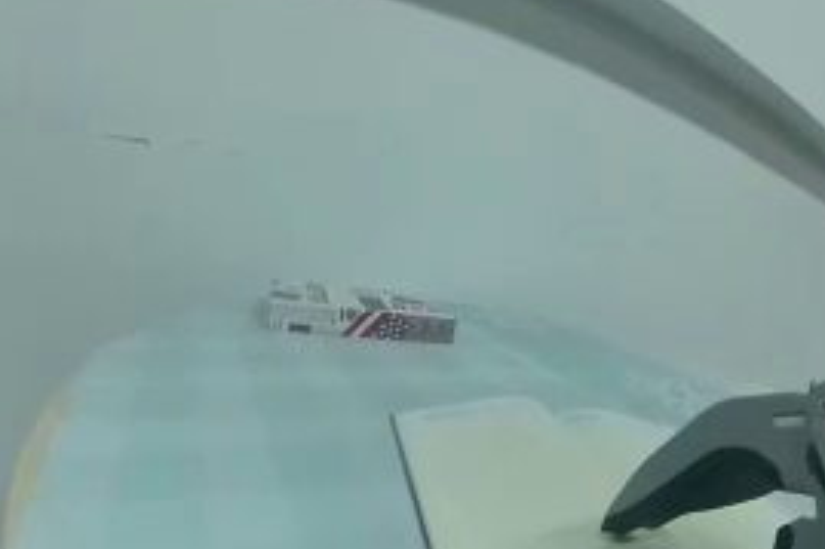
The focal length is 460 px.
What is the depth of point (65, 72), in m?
0.635
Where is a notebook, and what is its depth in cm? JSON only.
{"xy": [473, 464], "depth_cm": 31.9}
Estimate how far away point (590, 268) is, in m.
1.075
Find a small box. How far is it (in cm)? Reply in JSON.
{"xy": [302, 305], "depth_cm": 58.9}
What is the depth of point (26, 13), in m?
0.578
